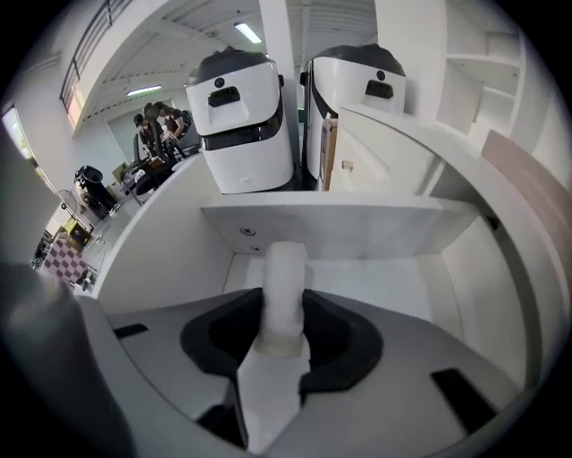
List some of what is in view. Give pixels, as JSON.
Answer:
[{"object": "open white desk drawer", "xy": [393, 272]}]

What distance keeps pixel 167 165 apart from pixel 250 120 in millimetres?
1250

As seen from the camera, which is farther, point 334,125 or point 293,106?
point 293,106

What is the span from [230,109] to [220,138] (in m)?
0.173

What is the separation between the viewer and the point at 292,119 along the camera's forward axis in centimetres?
101.3

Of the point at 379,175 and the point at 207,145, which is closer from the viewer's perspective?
the point at 379,175

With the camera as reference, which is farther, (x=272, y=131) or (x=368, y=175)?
(x=272, y=131)

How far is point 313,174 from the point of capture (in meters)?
0.974

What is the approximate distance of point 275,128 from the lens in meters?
0.677

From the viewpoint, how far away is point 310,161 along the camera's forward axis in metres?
0.965

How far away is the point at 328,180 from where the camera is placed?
55.4cm

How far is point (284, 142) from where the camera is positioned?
785 mm

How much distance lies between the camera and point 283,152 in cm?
81.7

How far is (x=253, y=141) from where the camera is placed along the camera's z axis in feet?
2.260

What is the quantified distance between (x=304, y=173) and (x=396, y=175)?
1146 mm

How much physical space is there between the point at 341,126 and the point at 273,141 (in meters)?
0.494

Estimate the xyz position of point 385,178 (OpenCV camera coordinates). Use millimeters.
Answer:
(151, -71, 170)

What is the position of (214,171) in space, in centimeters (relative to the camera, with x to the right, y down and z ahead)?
(-49.1, -37.9, 83.7)
